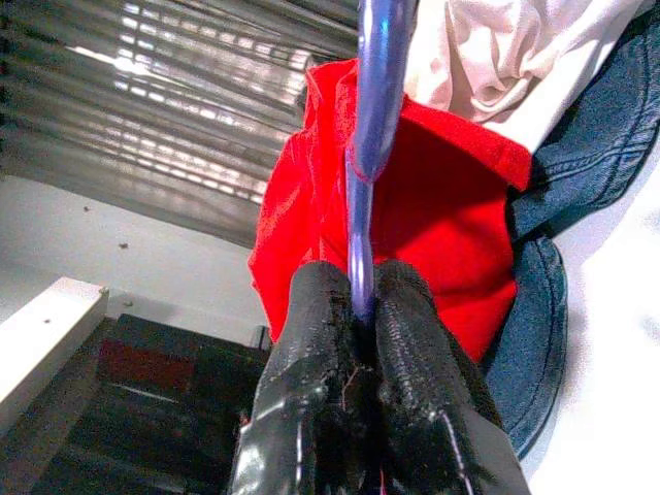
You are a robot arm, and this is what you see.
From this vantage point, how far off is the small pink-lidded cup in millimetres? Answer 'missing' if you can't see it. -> missing
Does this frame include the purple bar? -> yes
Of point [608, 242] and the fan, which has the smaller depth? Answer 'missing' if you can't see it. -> missing
